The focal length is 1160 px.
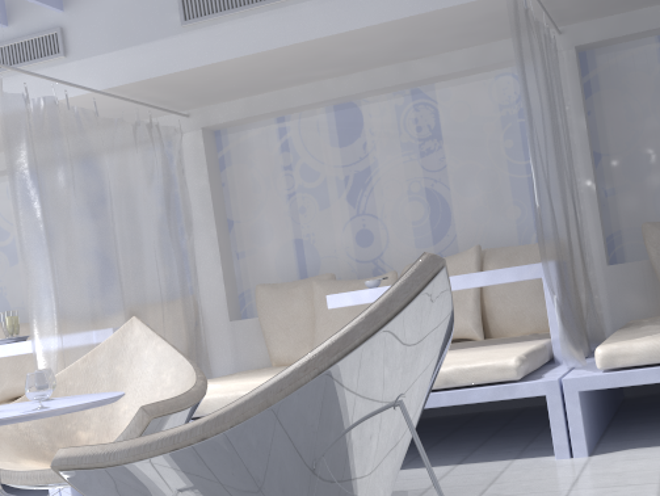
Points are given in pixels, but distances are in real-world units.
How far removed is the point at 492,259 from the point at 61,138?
2415mm

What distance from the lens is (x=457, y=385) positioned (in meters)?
4.51

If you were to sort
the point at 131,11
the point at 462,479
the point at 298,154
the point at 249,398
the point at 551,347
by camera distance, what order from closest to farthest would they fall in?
the point at 249,398, the point at 462,479, the point at 551,347, the point at 131,11, the point at 298,154

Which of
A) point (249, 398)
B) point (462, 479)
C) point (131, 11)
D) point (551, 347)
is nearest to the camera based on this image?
point (249, 398)

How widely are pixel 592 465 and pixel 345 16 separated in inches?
102

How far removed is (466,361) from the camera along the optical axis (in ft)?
15.1

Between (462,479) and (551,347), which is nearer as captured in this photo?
(462,479)

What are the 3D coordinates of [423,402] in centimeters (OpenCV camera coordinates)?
(20, 34, 256)

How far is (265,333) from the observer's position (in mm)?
6764

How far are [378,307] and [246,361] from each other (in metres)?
4.75

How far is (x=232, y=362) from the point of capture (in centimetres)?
695

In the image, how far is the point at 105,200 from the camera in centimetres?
579

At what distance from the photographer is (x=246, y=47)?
231 inches

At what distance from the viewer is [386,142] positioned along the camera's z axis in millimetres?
6891

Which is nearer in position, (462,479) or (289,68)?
(462,479)

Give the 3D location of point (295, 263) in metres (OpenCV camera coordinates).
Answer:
(-0.21, 0.09, 7.05)

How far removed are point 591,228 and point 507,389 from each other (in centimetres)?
213

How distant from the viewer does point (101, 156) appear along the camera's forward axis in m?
5.83

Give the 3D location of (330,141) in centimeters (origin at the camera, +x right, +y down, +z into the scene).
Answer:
(0, -63, 699)

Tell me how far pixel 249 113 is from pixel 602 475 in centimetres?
368

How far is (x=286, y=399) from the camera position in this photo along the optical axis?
84.7 inches

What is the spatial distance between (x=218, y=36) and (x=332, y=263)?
167 centimetres

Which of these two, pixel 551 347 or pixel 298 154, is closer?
pixel 551 347
